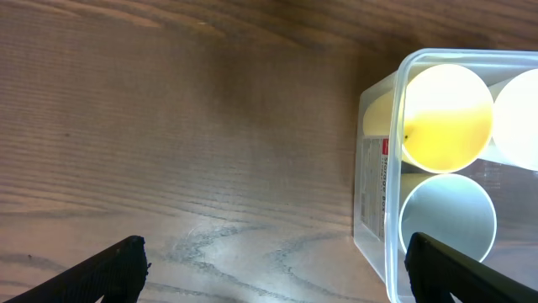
Right now, the label at <372, 198> is 170 millimetres from the gripper tips.
Right now, the container at <508, 182> is 330 millimetres from the gripper tips.
